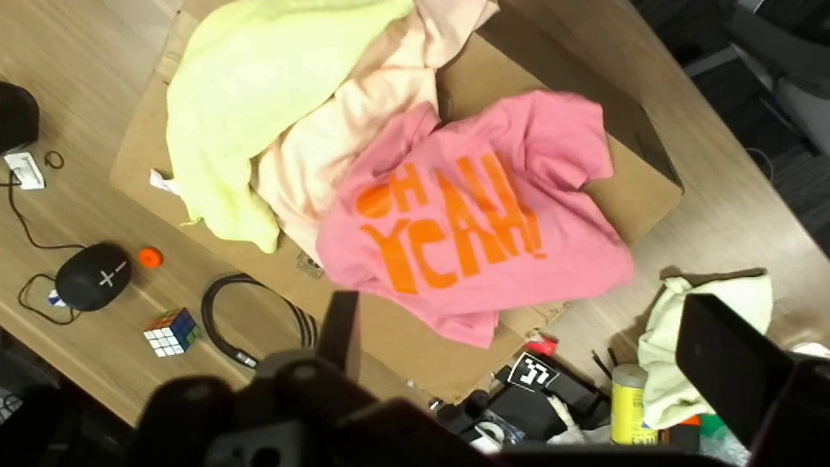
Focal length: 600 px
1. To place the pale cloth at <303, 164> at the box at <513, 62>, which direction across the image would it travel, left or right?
right
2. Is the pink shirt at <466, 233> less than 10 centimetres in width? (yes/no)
No.
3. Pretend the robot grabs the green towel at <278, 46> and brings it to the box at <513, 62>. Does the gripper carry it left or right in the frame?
right
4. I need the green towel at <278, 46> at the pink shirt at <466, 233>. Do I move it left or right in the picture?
right
